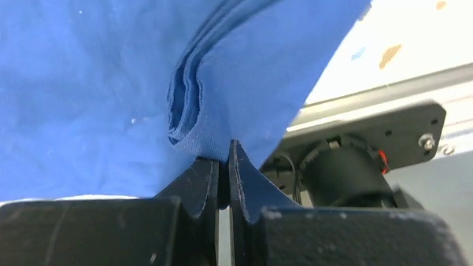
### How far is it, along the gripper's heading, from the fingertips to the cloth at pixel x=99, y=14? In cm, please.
8.8

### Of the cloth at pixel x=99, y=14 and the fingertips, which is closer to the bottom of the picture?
The fingertips

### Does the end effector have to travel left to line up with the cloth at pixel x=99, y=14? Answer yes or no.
Yes

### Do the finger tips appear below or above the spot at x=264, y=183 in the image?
Above

